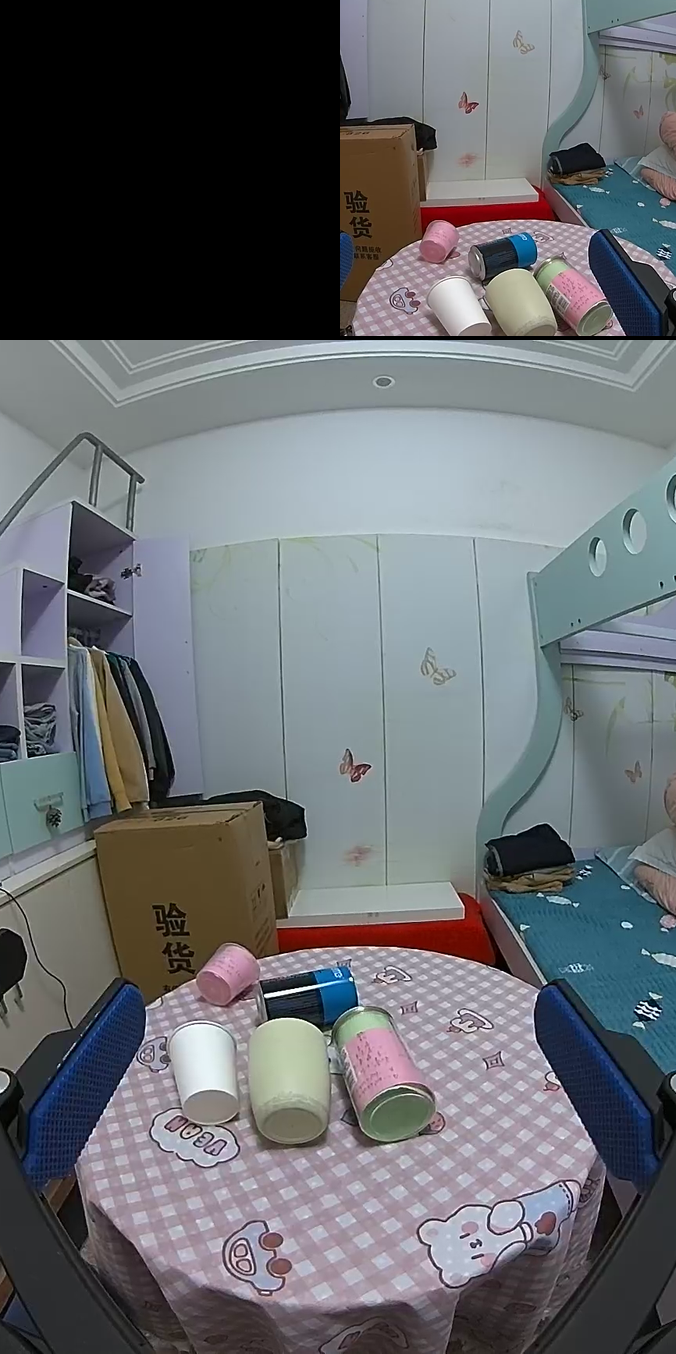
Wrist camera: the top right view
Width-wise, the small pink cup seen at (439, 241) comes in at 66 mm.
